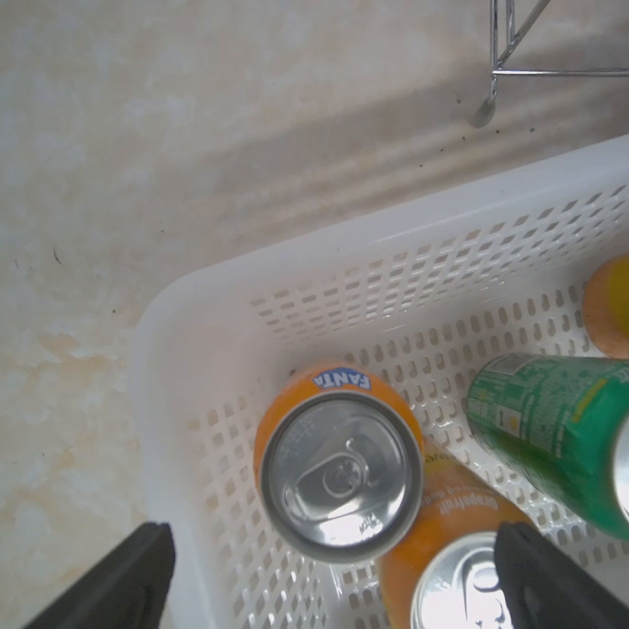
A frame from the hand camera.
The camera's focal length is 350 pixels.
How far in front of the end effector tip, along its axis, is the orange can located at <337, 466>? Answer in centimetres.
2
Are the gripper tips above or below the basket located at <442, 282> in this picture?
below
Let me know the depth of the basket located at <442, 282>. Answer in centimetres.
19
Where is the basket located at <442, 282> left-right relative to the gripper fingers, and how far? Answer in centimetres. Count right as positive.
6
